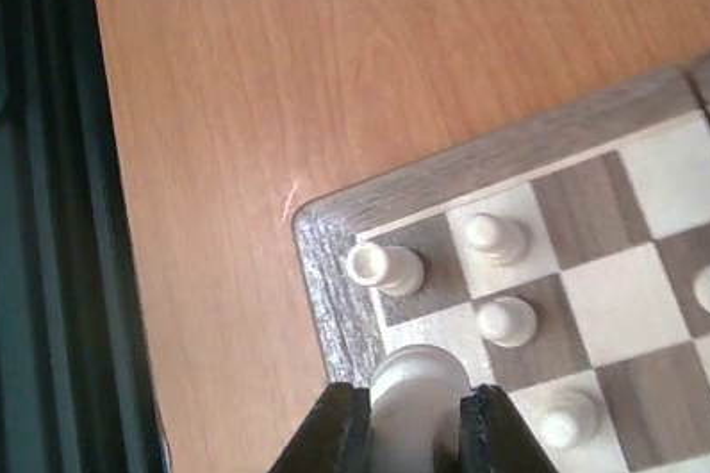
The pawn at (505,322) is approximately 2 cm in width.
